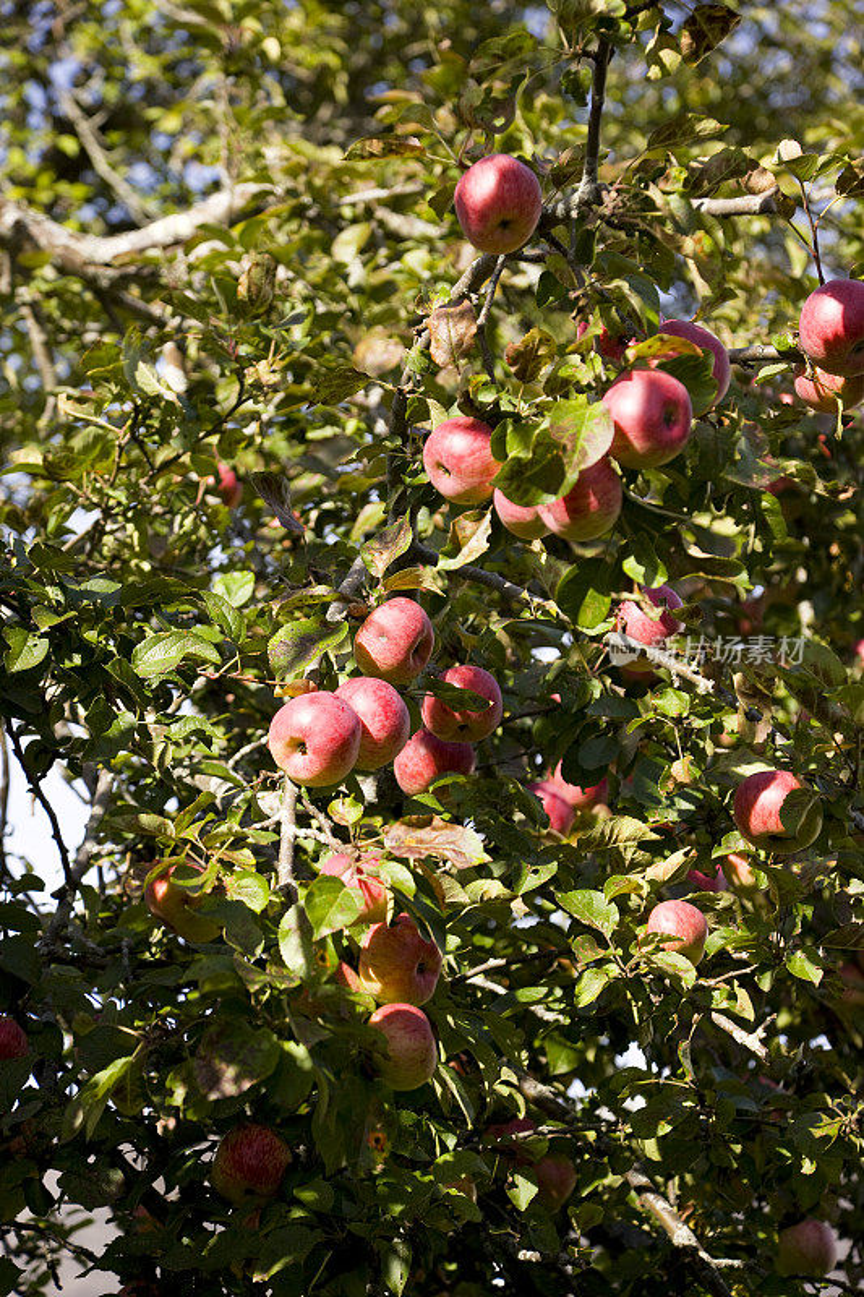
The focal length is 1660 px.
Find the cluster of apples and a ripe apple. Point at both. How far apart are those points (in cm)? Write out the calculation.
Cluster of apples: at (384, 714), depth ≈ 124.5 cm
Ripe apple: at (498, 203), depth ≈ 125.0 cm
Difference in the image plane ≈ 39.5 cm
Depth difference = 125.0 − 124.5 = 0.5 cm
Straight-line distance = √(difference in the image plane² + depth difference²) = √(39.5² + 0.5²) = 39.5 cm
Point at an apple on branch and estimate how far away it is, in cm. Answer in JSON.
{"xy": [315, 740], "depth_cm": 118.9}
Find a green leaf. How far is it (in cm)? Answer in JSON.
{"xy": [171, 652], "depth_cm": 132.8}
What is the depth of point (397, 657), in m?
1.257
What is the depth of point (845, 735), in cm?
135.4
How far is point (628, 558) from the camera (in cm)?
117.6
